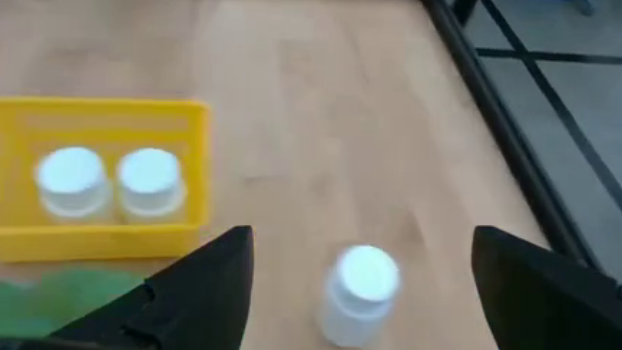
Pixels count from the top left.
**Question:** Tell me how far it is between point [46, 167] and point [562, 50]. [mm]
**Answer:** 2425 millimetres or so.

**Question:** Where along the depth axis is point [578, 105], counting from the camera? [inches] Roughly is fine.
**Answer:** It's about 76 inches away.

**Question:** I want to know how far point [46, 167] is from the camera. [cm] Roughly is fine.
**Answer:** Looks like 28 centimetres.

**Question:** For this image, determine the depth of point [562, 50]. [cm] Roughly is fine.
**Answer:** 219 centimetres from the camera.

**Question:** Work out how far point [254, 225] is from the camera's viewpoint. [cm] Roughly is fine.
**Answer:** Depth: 36 centimetres.

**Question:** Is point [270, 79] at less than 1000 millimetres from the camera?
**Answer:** yes

